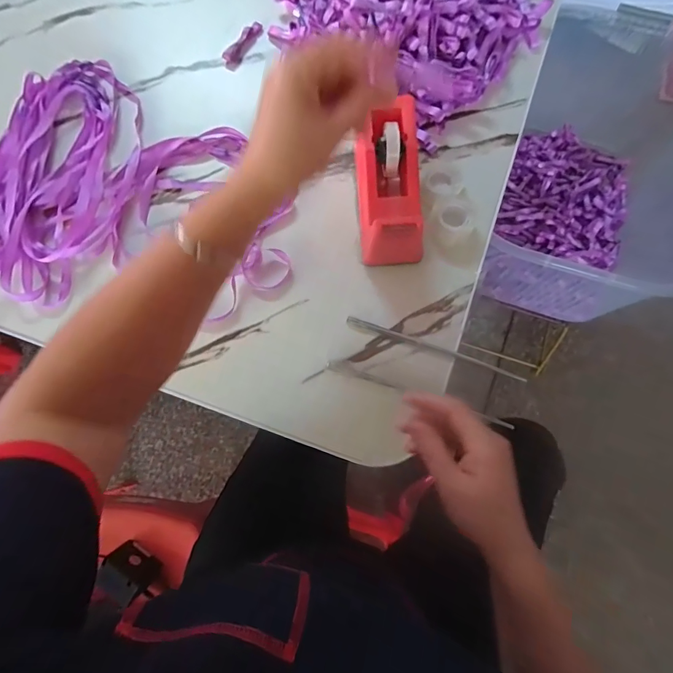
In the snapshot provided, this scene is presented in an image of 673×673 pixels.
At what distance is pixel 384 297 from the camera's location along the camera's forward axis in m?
0.42

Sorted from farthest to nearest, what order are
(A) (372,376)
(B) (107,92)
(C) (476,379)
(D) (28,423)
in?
(C) (476,379) > (B) (107,92) > (A) (372,376) > (D) (28,423)

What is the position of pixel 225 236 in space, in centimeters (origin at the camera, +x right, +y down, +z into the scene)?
(-7.3, -6.6, 26.9)

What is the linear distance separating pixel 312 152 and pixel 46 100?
1.297 ft

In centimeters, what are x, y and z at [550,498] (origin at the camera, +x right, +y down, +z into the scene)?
(29.2, 22.1, 55.6)

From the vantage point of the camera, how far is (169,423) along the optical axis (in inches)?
44.28

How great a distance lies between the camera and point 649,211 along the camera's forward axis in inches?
32.52

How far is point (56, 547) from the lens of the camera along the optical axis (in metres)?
0.21

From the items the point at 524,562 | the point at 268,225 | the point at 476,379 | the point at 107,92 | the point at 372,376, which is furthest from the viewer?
the point at 476,379

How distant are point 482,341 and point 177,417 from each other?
0.89 metres

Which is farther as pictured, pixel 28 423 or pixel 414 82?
pixel 414 82

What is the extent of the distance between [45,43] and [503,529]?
736 mm

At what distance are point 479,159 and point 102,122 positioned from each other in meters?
0.43

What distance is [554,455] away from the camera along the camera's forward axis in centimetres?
57.5

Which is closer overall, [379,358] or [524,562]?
[524,562]

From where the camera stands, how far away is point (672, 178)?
76.8 centimetres

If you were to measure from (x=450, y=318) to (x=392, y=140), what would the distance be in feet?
0.59

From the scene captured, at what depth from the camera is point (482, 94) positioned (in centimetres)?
46.7

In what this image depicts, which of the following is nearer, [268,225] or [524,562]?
[524,562]

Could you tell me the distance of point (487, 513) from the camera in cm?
28.5

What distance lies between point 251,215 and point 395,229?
145 mm

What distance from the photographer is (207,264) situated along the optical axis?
274 millimetres

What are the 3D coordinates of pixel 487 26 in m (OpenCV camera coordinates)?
(0.177, -0.364, 0.477)
